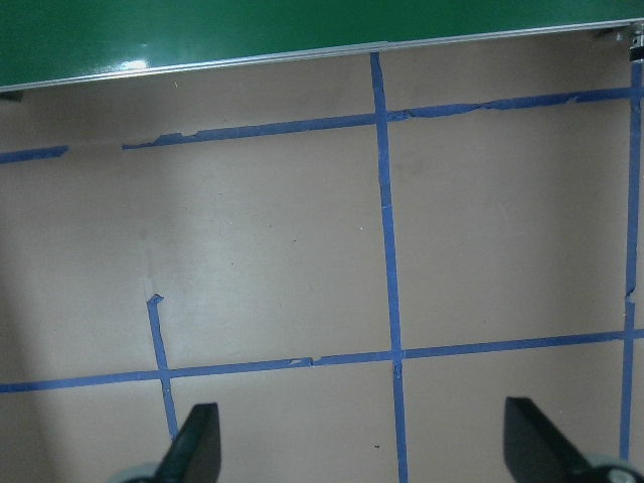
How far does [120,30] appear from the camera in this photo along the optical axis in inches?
14.29

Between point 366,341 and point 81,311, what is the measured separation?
0.985ft

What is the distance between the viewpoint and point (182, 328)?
1.600ft

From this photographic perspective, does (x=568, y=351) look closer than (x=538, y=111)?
No

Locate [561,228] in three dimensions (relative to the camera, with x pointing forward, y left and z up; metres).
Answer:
(0.460, -0.233, 0.012)

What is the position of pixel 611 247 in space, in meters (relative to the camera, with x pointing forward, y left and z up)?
(0.463, -0.284, -0.006)

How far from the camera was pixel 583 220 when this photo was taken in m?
0.458

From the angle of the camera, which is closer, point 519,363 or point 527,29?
point 527,29

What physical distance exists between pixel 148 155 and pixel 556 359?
465 mm

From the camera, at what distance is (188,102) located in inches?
17.41

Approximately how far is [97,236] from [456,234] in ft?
1.183

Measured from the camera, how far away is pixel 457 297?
475 millimetres

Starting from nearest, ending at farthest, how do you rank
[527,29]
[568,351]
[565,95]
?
[527,29] < [565,95] < [568,351]

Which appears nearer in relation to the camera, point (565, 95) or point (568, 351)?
point (565, 95)

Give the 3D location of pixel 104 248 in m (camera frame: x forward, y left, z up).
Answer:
(0.472, 0.225, -0.007)

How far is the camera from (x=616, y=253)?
1.521 feet

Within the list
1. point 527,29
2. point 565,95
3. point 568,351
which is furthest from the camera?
point 568,351

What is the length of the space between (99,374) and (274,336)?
0.195 m

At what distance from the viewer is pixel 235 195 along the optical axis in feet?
1.506

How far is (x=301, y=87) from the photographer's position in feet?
1.437

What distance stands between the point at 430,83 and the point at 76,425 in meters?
0.517

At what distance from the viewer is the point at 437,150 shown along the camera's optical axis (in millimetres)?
447

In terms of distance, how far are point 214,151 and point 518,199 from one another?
0.300 meters
